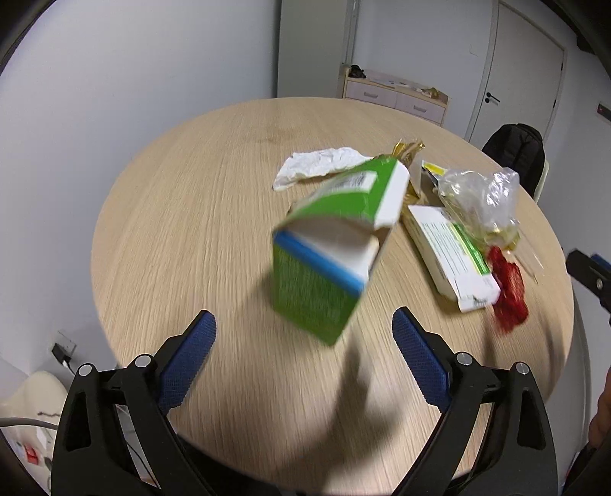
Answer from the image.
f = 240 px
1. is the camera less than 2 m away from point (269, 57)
Yes.
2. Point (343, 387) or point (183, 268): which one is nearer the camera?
Point (343, 387).
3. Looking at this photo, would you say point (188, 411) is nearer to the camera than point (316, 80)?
Yes.
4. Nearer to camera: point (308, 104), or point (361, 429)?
Point (361, 429).
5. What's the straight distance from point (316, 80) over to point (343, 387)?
About 1.469 m.
